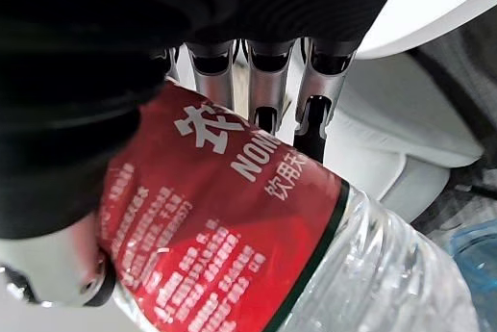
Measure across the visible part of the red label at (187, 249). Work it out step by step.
Real size ≈ 6.5 cm
Edge pixels: (147, 318), (258, 130)
Size in the image = sqrt((258 - 147)^2 + (318 - 130)^2) = 218 px
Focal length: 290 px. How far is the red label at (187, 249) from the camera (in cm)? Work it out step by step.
Depth = focal length * real size / size in the image = 290 * 6.5 / 218 = 8.6 cm
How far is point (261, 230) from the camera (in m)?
0.08
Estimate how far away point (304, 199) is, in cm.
8.9
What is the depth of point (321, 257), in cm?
8.4
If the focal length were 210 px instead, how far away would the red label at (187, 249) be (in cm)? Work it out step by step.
Depth = focal length * real size / size in the image = 210 * 6.5 / 218 = 6.3 cm
